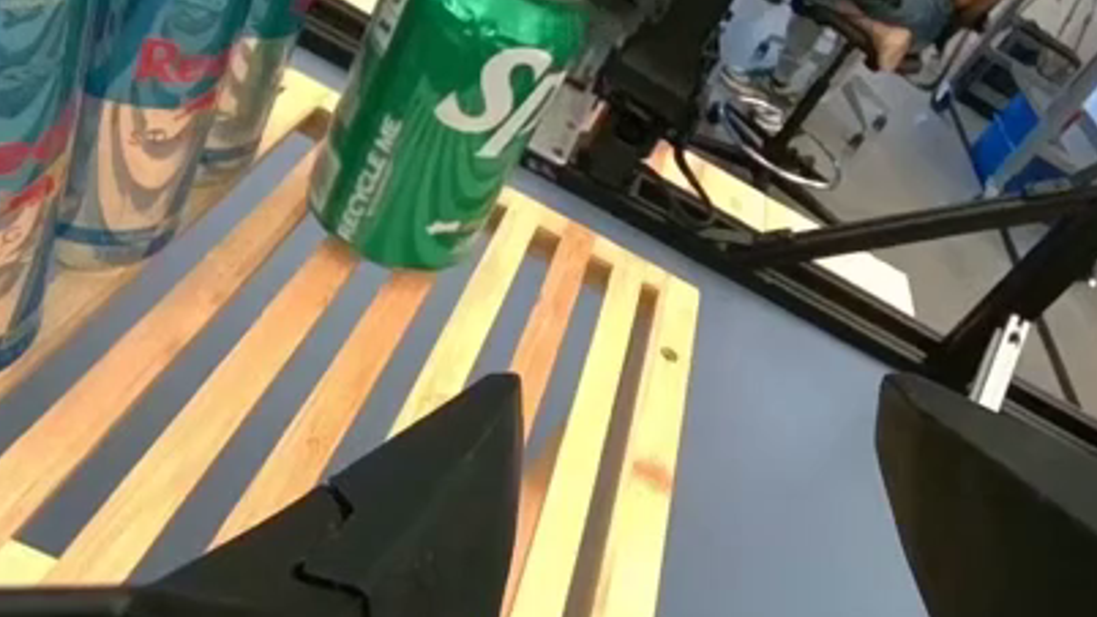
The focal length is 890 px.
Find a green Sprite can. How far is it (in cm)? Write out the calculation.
Location: (476, 36)
Endpoints: (363, 48), (532, 133)
Span in the image = sqrt((532 - 363)**2 + (133 - 48)**2) = 189 px
True span ~ 5.9 cm
Depth = focal length * true span / span in the image = 890 * 5.9 / 189 = 27.8 cm
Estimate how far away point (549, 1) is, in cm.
26.7
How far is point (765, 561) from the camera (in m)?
0.571
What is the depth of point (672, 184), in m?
0.830
